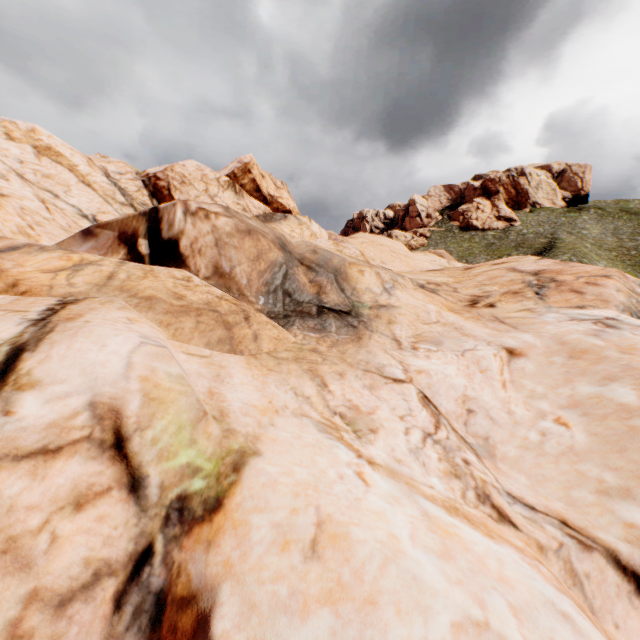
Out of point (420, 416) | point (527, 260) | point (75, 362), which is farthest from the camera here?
point (527, 260)

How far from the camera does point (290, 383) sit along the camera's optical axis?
7.42m

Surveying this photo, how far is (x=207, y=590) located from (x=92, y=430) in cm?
230

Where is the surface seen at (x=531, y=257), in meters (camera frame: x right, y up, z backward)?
(11.63, 3.44, -17.59)

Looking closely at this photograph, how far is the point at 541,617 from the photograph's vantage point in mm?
3297

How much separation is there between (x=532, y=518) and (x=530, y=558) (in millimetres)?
1165

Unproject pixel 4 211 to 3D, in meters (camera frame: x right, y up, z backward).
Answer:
(-10.36, 3.56, -10.51)

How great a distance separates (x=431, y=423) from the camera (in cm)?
673

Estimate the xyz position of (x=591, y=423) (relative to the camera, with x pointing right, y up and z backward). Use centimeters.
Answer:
(594, -226, -700)

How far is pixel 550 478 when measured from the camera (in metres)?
6.31

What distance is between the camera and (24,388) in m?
4.02

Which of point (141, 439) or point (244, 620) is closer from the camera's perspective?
point (244, 620)

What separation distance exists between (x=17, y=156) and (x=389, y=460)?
20.4 meters

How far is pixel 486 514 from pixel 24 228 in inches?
584

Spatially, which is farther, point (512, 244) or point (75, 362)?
point (512, 244)

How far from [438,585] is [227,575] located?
2.31 m

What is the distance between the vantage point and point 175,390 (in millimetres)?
4891

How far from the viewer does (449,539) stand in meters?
4.17

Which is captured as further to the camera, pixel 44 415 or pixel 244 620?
pixel 44 415

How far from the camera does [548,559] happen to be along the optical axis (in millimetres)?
4695

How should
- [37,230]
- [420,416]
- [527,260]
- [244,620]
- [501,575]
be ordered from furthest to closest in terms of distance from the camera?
[527,260]
[37,230]
[420,416]
[501,575]
[244,620]

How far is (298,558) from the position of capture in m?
3.65

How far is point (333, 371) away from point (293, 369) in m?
1.00
